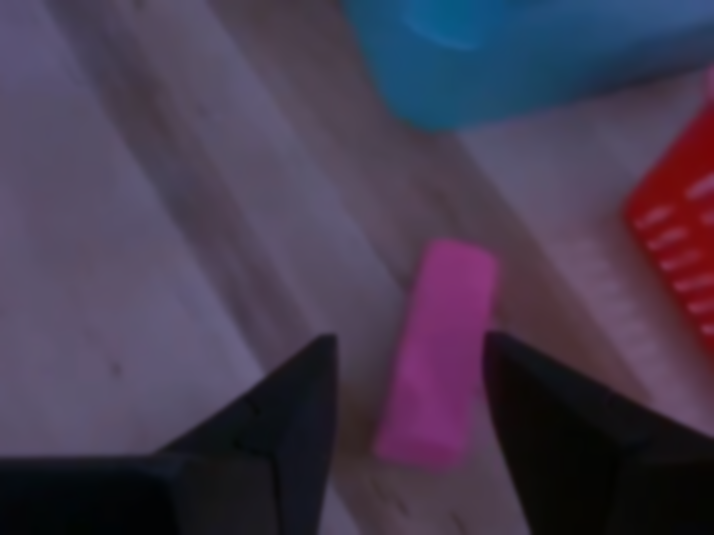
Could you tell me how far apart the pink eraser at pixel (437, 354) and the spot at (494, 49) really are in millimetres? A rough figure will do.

Approx. 74 mm.

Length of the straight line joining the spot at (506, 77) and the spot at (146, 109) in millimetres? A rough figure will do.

Approx. 106 mm.

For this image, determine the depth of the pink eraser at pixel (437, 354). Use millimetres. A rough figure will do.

Approx. 120 mm.

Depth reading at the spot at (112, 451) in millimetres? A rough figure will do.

Approx. 120 mm.

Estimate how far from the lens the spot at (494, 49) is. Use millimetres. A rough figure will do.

Approx. 110 mm.

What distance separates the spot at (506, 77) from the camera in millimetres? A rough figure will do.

Approx. 127 mm.

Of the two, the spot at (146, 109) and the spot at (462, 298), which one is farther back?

The spot at (146, 109).

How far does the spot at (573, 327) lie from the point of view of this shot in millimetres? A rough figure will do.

Approx. 139 mm.

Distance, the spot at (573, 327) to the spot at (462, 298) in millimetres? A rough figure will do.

Approx. 40 mm.

